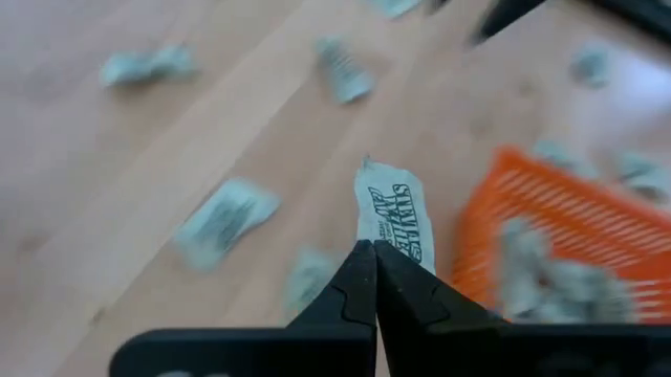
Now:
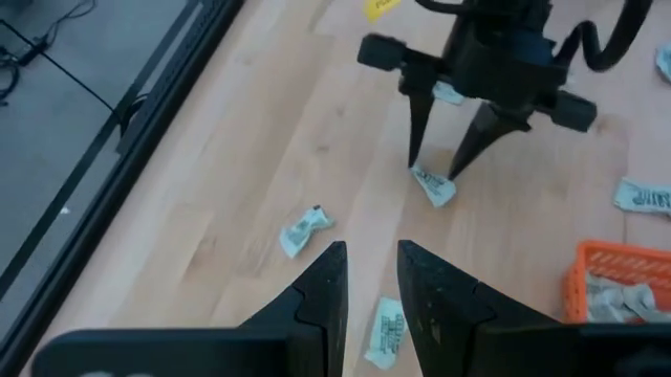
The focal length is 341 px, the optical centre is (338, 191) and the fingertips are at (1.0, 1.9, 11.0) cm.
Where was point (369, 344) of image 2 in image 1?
[182, 228]
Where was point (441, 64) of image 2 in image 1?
out of view
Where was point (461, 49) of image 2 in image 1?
out of view
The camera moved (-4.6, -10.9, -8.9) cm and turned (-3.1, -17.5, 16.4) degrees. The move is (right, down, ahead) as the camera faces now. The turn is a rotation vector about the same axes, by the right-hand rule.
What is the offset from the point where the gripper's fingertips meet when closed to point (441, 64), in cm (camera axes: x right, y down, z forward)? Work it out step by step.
Match in image 1: out of view, so can't triangulate
Depth: about 25.8 cm
Right of the camera = (x - centre x) * depth / focal length = (441 - 338) * 25.8 / 341 = 7.8 cm
Down from the camera = (y - centre y) * depth / focal length = (64 - 191) * 25.8 / 341 = -9.6 cm
Offset = (right, down, depth) - fingertips = (7.8, -9.6, 25.8) - (1.0, 1.9, 11.0) = (6.8, -11.5, 14.8) cm
Would the fingertips close on that exact spot? no
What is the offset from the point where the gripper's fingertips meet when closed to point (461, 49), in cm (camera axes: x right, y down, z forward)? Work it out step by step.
Match in image 1: out of view, so can't triangulate
Depth: about 23.2 cm
Right of the camera: about 8.5 cm
Down from the camera: about -9.8 cm
Offset = (right, down, depth) - fingertips = (8.5, -9.8, 23.2) - (1.0, 1.9, 11.0) = (7.5, -11.7, 12.2) cm
Would the fingertips close on that exact spot? no
